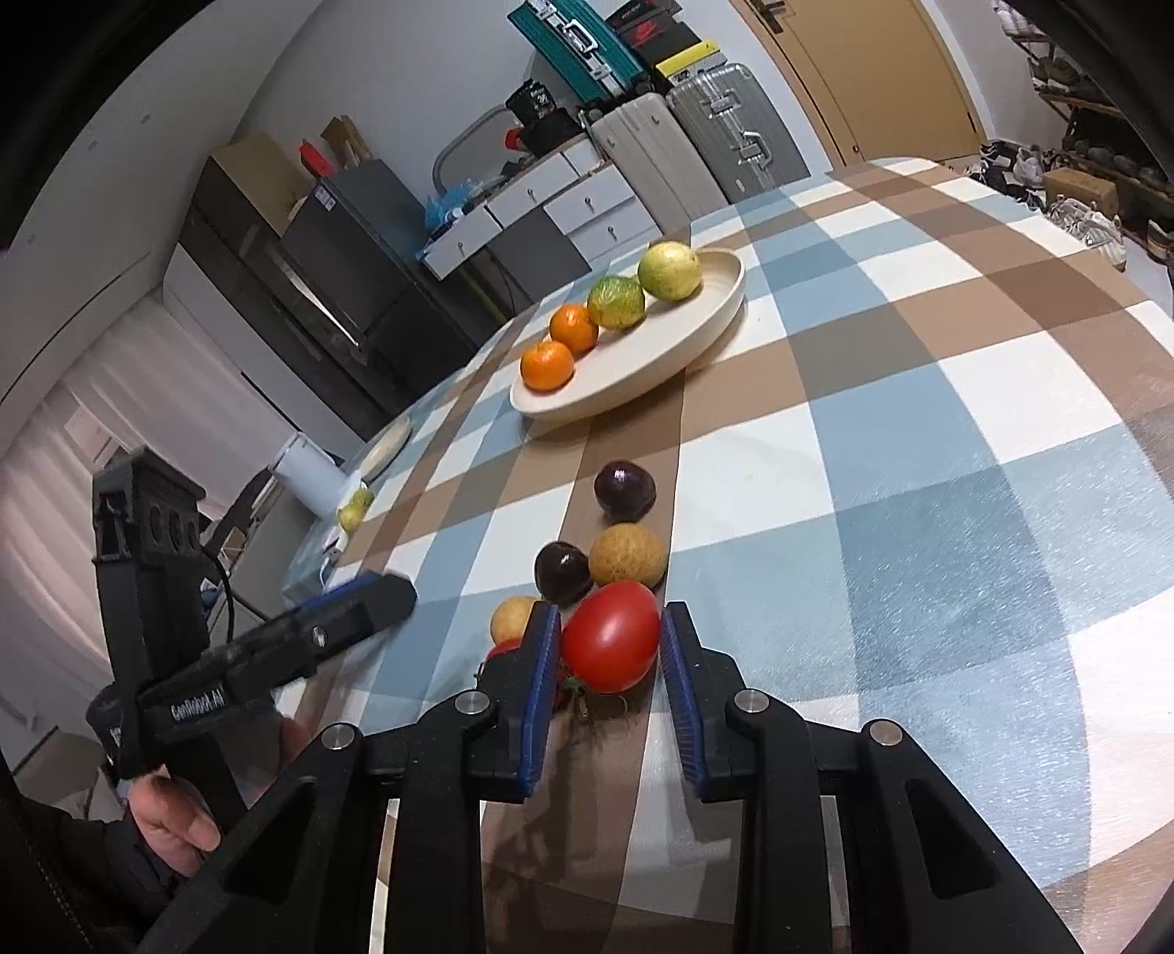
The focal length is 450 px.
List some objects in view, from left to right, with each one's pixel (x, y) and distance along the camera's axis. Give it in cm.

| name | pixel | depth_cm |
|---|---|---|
| white plastic pitcher | [301, 466] | 98.8 |
| white oval plate | [392, 439] | 99.2 |
| white drawer cabinet | [475, 230] | 160.6 |
| white drawer cabinet | [552, 175] | 141.6 |
| dark purple grape | [562, 574] | 17.8 |
| white drawer cabinet | [601, 192] | 144.2 |
| white drawer cabinet | [604, 235] | 159.4 |
| green citrus fruit | [614, 302] | 31.7 |
| white oval plate | [622, 367] | 30.7 |
| dark purple grape | [625, 491] | 19.1 |
| silver suitcase | [652, 151] | 127.4 |
| green citrus fruit | [671, 271] | 30.0 |

